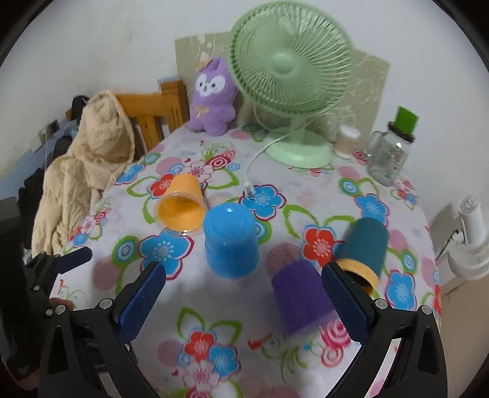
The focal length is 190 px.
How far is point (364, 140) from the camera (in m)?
0.42
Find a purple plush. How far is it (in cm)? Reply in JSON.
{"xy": [211, 107], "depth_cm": 41.6}
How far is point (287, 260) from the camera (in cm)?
24.2
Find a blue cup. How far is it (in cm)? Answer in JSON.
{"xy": [229, 227], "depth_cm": 18.0}
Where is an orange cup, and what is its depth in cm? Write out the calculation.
Position in the image: (180, 209)
Edges: (173, 230), (192, 175)
Span in the image = sqrt((192 - 173)^2 + (230 - 175)^2) = 58 px
True span ≈ 8.7 cm
Distance = focal length * true span / span in the image = 190 * 8.7 / 58 = 28.5 cm
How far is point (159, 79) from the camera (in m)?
0.48
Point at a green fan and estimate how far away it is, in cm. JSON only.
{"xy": [291, 61], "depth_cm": 20.0}
